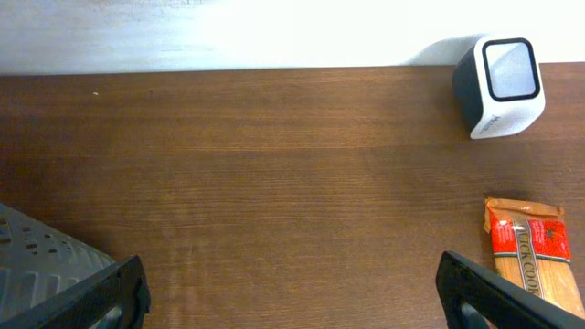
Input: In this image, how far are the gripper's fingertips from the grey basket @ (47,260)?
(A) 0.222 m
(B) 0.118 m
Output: A
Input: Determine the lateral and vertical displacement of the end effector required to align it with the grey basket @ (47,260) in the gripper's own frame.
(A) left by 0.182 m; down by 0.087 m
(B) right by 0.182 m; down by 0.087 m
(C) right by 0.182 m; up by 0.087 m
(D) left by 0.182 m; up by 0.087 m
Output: A
